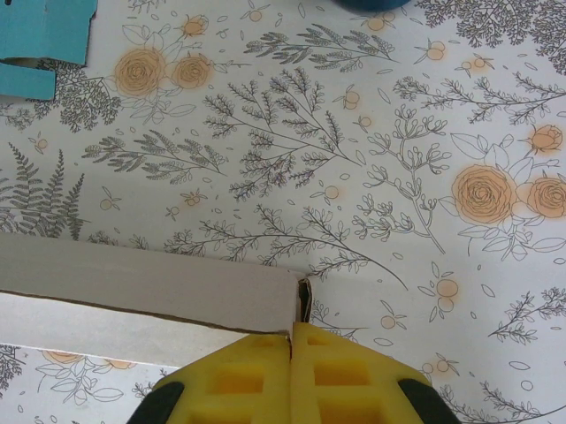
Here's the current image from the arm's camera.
[request] The spot at pixel column 481, row 77 from the spot at pixel column 62, row 100, distance? Report lengths in m.
[reply] 0.309 meters
[request] Find the distance between the spot at pixel column 481, row 234 and the camera. Report lengths in m.
[reply] 0.217 meters
[request] How much farther into the scene does the spot at pixel column 120, row 15 lie than the spot at pixel column 481, row 77? Report lengths in m.
[reply] 0.037 meters
[request] Depth of the spot at pixel column 424, row 89 from the viewer? Report lengths in m.
[reply] 0.237 meters
[request] What's the depth to the spot at pixel column 441, row 208? Report lengths in m.
[reply] 0.222 meters
[request] Need to know the nearer one: the spot at pixel column 537, row 102 or the spot at pixel column 62, row 100.
[reply] The spot at pixel column 537, row 102
[request] Distance between the spot at pixel column 441, row 208 and the spot at pixel column 120, row 15 please
Report lengths in m.
[reply] 0.284 meters
[request] What is the distance between the spot at pixel column 424, row 89 and the spot at pixel column 537, row 102, measured point to point? Report lengths in m.
[reply] 0.073 meters
